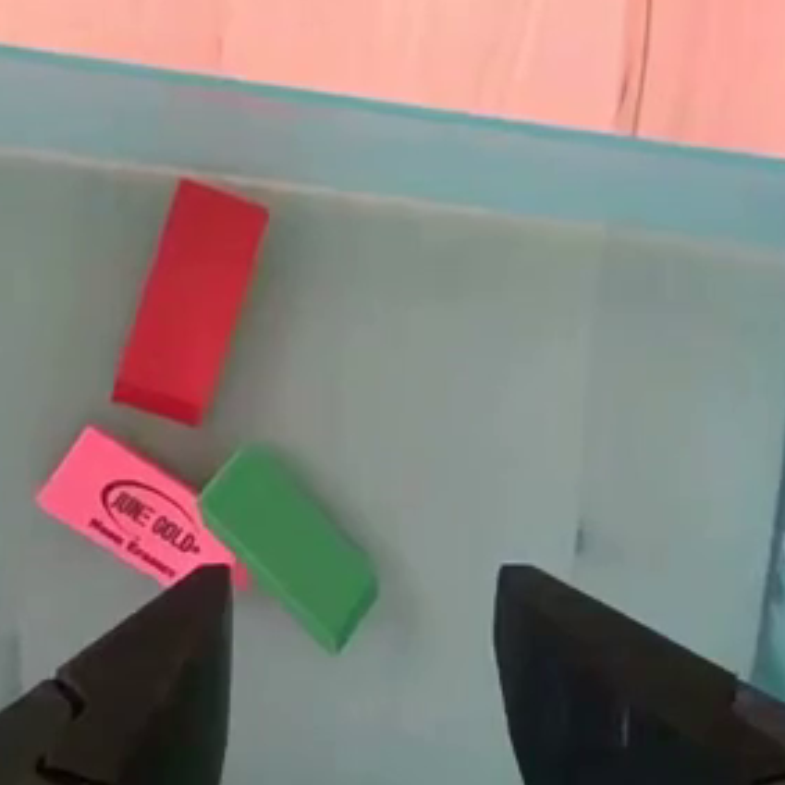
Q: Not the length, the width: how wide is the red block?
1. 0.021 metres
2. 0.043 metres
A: 1.
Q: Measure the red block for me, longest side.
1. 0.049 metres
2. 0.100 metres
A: 1.
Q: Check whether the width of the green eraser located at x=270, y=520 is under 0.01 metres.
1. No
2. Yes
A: 1.
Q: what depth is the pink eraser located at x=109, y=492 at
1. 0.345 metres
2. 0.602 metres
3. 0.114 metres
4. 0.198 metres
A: 4.
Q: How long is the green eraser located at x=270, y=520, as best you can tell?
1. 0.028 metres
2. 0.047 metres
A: 2.
